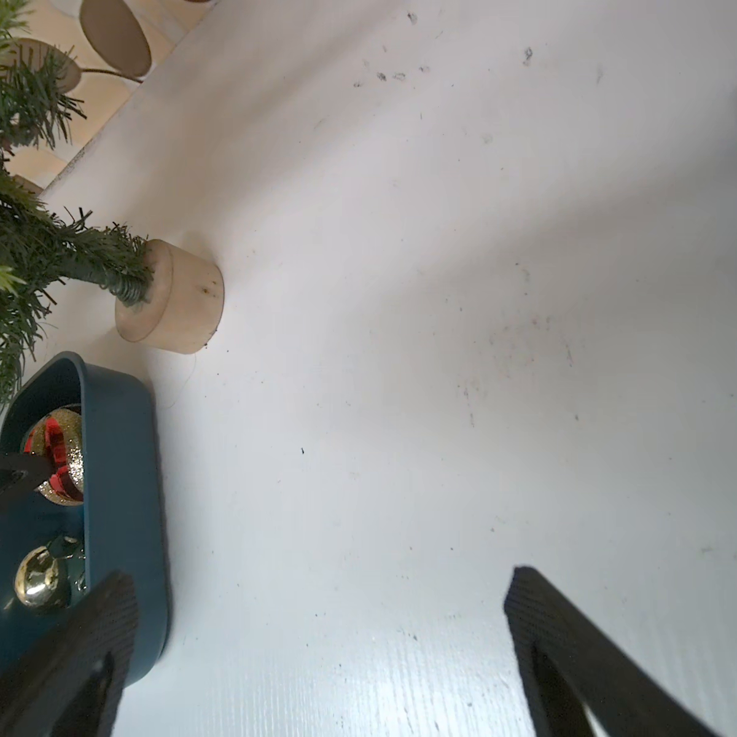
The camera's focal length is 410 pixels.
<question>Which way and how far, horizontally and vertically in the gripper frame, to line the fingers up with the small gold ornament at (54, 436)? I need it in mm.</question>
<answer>Move 216 mm left and 116 mm down.</answer>
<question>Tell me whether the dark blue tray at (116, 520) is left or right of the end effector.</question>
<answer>Pretty sure it's left.</answer>
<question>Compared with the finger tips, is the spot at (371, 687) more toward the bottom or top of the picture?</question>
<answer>The spot at (371, 687) is nearer the bottom of the picture than the finger tips.</answer>
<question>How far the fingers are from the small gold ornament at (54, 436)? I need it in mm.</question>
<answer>It's 325 mm.</answer>
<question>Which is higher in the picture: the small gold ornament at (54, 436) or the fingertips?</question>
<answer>In the picture, the small gold ornament at (54, 436) appears higher than the fingertips.</answer>
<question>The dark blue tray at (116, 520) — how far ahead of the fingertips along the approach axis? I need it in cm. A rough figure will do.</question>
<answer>About 16 cm.</answer>
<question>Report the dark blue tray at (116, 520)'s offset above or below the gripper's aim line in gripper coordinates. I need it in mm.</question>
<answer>Shift 142 mm down.</answer>
